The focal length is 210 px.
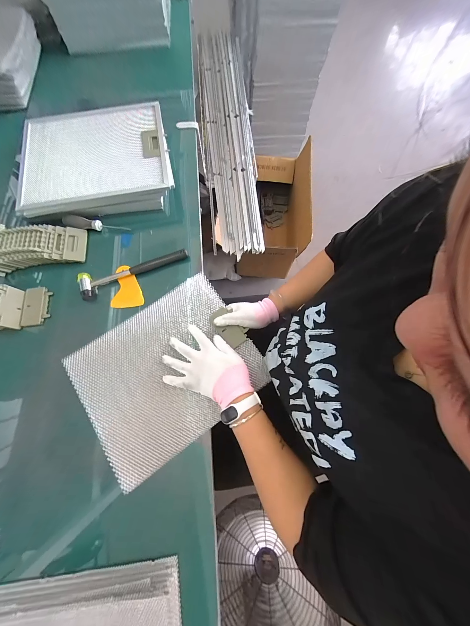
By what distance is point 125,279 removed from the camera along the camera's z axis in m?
0.48

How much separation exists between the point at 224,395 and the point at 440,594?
27.7 cm

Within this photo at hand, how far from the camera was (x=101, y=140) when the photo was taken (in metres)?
0.52

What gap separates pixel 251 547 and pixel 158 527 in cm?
32.3

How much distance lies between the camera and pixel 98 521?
0.68 metres

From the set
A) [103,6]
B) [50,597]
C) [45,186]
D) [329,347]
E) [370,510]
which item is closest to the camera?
[370,510]

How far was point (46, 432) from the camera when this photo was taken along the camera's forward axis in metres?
0.81

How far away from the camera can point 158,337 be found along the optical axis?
0.45m

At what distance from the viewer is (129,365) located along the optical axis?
0.43 metres

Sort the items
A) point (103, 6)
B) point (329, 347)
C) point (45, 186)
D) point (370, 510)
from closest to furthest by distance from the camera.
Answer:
point (370, 510)
point (329, 347)
point (45, 186)
point (103, 6)

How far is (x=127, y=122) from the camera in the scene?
0.54m

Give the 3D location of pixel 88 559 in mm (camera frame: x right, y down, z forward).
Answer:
(-414, 698, 607)

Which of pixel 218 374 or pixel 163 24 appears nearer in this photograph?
pixel 218 374

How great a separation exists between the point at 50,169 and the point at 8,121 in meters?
0.35

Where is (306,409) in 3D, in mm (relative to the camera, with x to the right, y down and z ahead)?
(97, 131, 290)

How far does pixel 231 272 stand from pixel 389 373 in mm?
1082

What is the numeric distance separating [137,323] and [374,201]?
2648mm

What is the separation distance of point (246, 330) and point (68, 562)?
81.4 centimetres

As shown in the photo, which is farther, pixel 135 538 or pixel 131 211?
pixel 135 538

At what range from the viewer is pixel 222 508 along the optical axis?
825 mm

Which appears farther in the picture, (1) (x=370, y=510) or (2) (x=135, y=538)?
(2) (x=135, y=538)

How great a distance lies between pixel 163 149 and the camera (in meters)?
0.51

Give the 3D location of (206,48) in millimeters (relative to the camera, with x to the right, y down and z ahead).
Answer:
(-132, -1205, 977)
